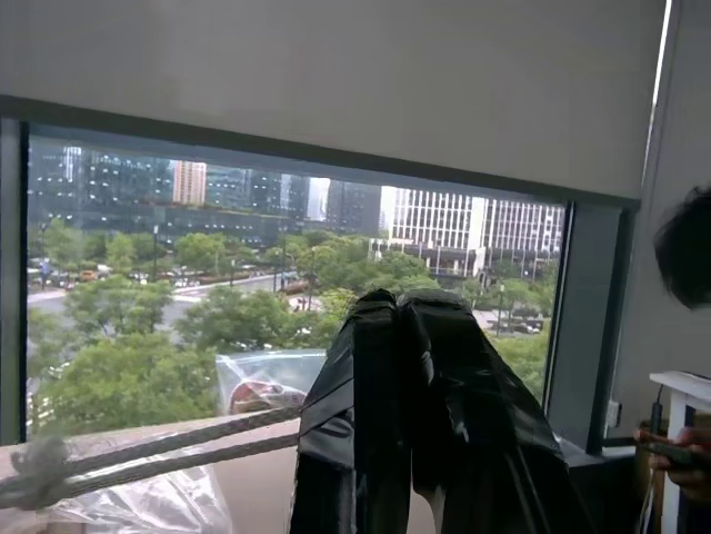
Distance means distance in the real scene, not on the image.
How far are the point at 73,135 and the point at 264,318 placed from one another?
19.38 inches

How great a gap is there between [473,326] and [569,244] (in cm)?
129.1

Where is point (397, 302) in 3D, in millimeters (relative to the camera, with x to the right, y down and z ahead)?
(10, 8, 92)

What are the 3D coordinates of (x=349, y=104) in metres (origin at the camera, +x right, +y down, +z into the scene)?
(-0.001, -0.313, 0.854)

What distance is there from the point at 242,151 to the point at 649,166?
101.2 centimetres

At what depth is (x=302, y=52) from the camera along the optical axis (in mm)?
815

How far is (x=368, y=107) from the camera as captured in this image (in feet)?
2.840

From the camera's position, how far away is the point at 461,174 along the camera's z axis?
94.5 cm

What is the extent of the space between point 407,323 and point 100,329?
0.920m

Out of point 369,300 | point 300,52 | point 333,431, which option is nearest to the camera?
point 333,431

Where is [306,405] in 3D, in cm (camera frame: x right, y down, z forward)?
(-0.7, 2.1, 6.6)

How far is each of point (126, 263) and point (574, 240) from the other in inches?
43.73

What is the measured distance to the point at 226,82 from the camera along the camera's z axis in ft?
2.570

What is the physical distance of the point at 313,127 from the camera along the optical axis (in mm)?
832

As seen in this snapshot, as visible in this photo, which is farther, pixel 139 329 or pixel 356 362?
pixel 139 329

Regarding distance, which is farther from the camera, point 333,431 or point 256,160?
point 256,160

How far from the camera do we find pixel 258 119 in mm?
798

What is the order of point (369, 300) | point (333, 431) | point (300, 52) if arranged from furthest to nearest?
point (300, 52) → point (369, 300) → point (333, 431)

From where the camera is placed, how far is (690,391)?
2.896ft

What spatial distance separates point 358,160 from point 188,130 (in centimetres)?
31.2

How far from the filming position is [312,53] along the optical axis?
0.822 meters

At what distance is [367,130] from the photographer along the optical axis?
2.846 ft
